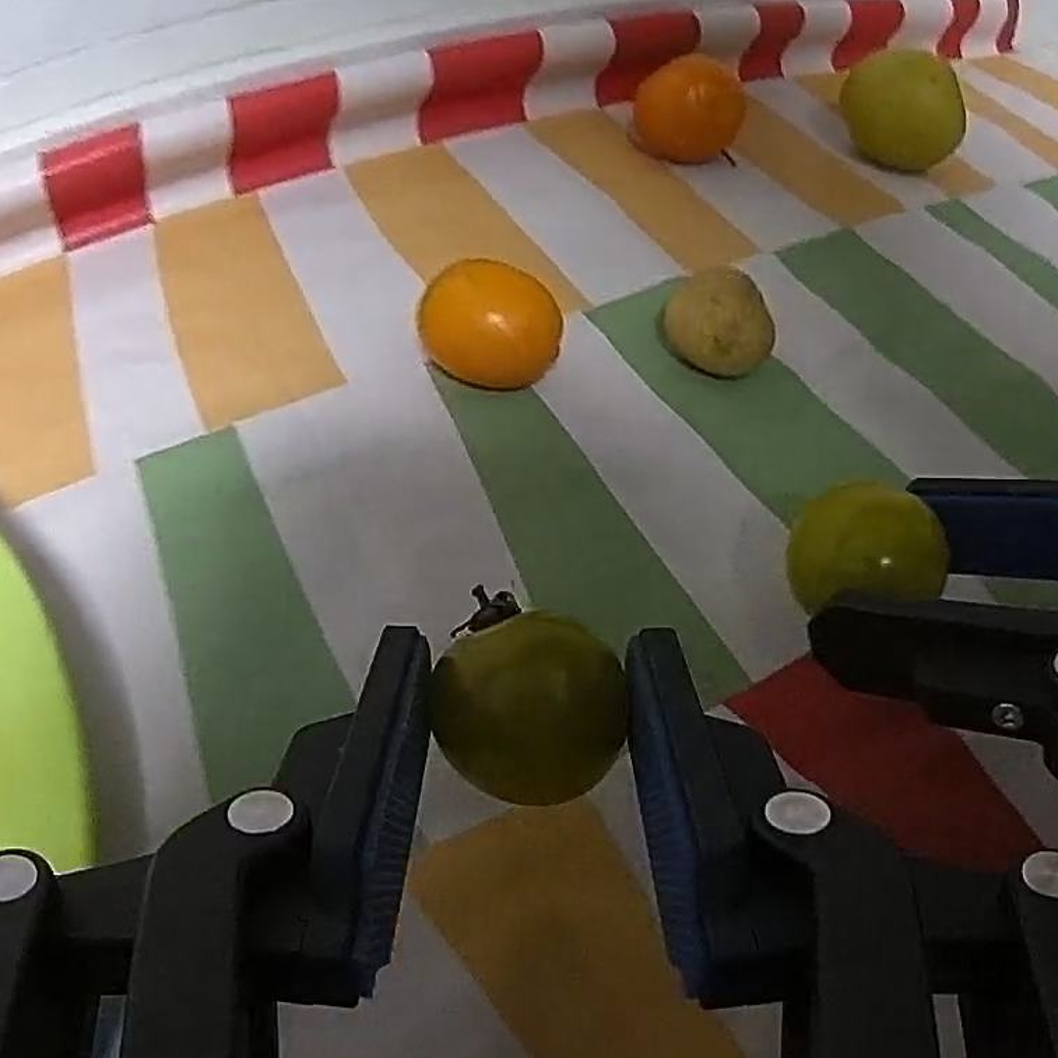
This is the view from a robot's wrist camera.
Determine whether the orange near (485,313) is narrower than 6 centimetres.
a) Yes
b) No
a
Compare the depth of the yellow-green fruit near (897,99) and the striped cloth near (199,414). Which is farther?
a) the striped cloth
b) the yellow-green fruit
b
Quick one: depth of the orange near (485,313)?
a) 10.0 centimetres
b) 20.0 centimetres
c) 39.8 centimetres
b
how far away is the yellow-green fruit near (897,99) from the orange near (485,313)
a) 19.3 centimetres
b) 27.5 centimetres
a
